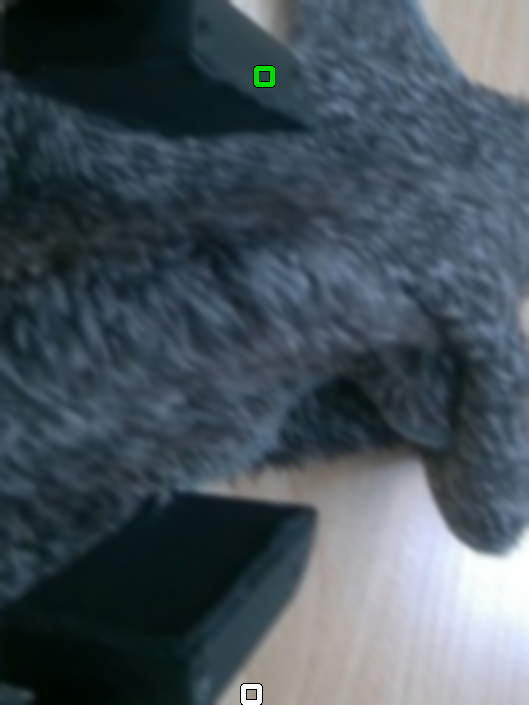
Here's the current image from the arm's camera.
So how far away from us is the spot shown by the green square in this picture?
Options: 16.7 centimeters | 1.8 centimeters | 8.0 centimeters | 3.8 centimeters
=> 8.0 centimeters
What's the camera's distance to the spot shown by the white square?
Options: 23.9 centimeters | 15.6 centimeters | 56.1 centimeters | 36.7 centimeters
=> 15.6 centimeters
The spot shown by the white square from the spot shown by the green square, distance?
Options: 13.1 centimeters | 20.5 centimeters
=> 13.1 centimeters
